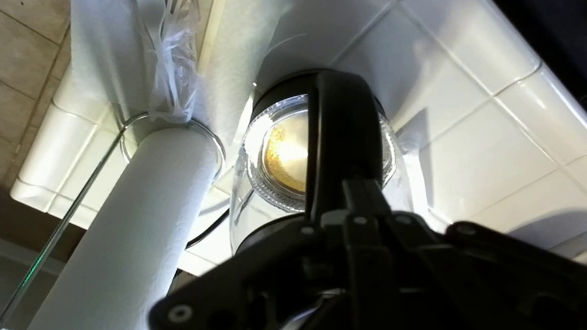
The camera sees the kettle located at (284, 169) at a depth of 382 millimetres.
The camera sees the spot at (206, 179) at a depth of 420 millimetres.
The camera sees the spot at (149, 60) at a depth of 362 millimetres.
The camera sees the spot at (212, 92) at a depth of 392 millimetres.
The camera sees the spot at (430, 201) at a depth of 500 millimetres.
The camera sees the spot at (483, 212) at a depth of 513 millimetres.
